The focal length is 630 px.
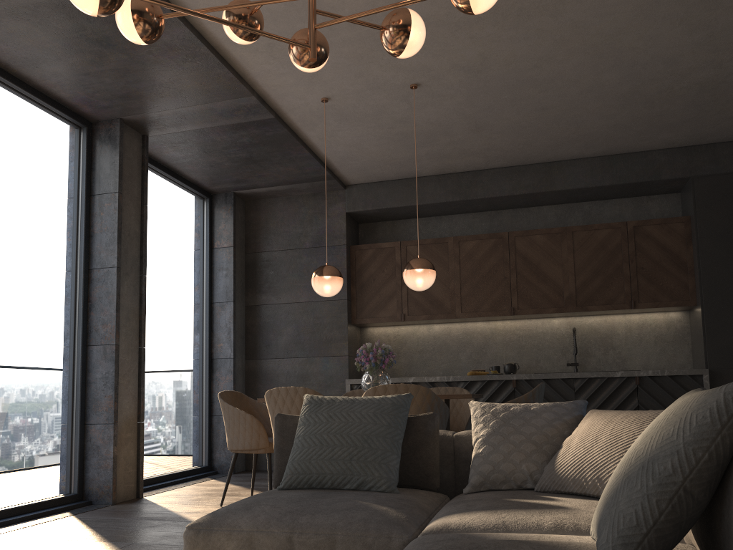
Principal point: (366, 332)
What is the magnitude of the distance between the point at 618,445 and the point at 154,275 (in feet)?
15.5

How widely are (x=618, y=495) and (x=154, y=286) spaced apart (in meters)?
5.21

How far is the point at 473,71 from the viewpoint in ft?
14.8

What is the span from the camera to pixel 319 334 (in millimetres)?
6778

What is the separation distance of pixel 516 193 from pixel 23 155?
172 inches

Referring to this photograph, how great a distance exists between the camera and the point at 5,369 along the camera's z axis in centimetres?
419

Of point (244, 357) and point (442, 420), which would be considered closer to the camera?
point (442, 420)

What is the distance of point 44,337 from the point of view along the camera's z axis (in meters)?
4.54

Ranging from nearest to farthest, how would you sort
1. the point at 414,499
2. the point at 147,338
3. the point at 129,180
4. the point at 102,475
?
1. the point at 414,499
2. the point at 102,475
3. the point at 129,180
4. the point at 147,338

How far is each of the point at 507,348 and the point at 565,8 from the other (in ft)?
11.9

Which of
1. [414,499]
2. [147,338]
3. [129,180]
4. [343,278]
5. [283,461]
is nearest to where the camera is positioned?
[414,499]

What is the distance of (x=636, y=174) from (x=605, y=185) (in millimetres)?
286

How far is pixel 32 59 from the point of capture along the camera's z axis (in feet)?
13.6

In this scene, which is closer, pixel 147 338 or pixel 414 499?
pixel 414 499

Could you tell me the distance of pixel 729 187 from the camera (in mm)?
5808

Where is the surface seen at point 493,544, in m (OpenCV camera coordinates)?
(0.32, 0.54, 1.60)

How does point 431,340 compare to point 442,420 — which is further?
point 431,340

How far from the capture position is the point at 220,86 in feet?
14.9

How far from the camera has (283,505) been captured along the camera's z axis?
2.30 metres

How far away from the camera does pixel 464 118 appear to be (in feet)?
17.3

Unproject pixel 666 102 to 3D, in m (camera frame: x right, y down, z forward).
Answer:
(2.40, -1.84, 5.06)

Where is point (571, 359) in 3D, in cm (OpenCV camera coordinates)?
(212, 28, 652)

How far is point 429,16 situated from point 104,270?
3.01 m
